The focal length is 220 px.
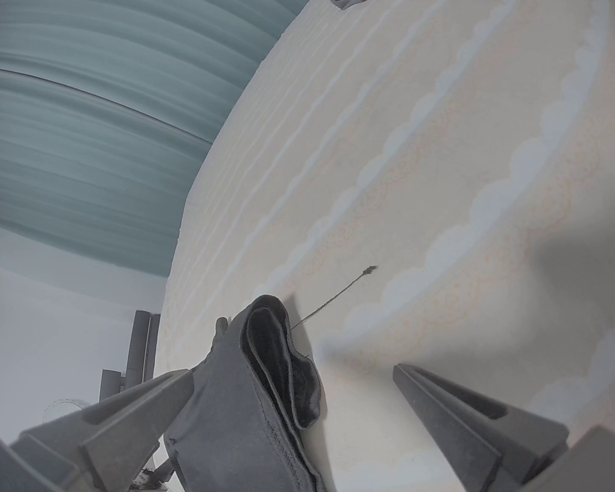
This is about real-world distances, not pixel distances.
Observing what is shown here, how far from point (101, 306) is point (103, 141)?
5.049 ft

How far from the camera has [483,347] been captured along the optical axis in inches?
2.56

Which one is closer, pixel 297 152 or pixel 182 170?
pixel 297 152

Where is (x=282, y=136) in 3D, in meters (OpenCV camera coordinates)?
(-0.031, -0.149, 0.283)

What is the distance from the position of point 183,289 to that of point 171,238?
1.655m

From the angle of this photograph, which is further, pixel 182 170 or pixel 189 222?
pixel 182 170

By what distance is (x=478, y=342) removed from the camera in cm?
6.7

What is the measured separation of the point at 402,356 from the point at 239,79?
5.126ft

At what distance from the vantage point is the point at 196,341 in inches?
12.38

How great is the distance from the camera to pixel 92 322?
155.4 cm

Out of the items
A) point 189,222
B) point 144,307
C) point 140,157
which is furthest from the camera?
point 144,307

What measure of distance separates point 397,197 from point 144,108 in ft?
5.451

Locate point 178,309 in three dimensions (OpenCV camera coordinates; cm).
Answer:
(-33.1, 16.1, 49.2)

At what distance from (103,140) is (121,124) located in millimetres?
196

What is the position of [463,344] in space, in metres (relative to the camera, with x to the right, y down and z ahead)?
(0.062, 0.037, 0.071)

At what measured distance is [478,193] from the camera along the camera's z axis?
0.277 feet

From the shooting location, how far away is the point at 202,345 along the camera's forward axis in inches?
11.30

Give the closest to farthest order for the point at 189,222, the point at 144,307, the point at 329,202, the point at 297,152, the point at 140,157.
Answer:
the point at 329,202 → the point at 297,152 → the point at 189,222 → the point at 140,157 → the point at 144,307

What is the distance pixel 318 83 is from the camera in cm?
25.6

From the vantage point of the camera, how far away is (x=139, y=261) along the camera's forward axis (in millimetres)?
1915

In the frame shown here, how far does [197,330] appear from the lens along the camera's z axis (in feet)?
1.052

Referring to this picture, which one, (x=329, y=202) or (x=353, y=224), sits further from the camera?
(x=329, y=202)

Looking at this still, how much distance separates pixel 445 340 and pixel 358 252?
6.7 cm
